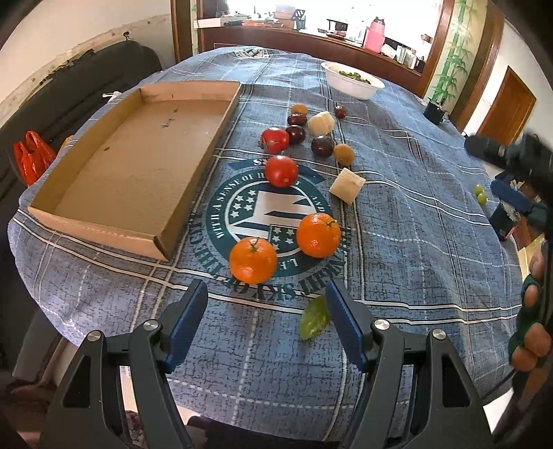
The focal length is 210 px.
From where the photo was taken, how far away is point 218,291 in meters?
0.150

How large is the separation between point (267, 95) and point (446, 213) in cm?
35.7

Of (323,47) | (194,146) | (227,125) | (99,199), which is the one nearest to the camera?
(99,199)

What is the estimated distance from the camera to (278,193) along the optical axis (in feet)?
0.688

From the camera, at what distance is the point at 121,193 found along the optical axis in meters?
0.190

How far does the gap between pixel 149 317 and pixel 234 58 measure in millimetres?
652

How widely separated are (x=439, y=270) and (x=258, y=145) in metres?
0.253

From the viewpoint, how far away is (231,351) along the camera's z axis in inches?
4.86

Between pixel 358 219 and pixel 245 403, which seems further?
pixel 358 219

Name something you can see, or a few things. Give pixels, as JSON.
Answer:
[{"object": "blown-out window", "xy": [340, 8]}]

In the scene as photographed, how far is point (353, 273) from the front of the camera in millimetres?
168

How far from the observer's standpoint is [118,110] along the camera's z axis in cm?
25.4

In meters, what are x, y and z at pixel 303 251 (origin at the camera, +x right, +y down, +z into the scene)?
(0.030, 0.020, 0.166)

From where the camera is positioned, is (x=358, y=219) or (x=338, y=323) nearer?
(x=338, y=323)

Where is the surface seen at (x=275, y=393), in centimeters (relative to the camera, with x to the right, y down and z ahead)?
(0.6, 11.0, 10.8)

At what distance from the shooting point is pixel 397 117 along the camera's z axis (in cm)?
36.8

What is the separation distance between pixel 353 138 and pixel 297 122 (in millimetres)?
86

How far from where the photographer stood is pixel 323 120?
253 millimetres
